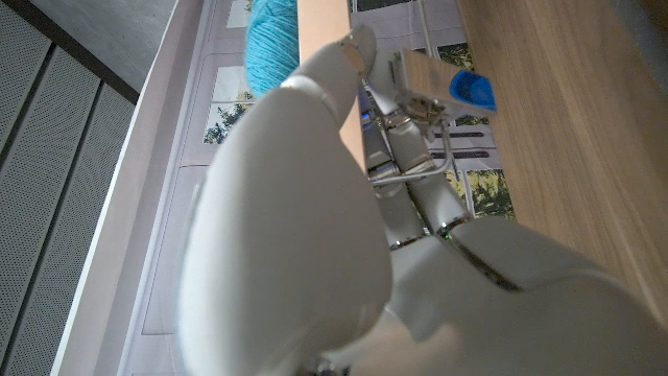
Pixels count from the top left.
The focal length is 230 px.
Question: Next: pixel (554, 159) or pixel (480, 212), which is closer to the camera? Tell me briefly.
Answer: pixel (554, 159)

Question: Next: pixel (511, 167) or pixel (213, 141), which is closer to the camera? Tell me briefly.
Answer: pixel (511, 167)

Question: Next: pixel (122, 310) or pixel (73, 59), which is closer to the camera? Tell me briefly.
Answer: pixel (122, 310)

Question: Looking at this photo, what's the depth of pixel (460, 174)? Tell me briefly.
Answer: Roughly 19.3 in from the viewpoint.

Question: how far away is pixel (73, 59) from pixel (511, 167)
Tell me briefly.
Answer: It's about 68.8 in.

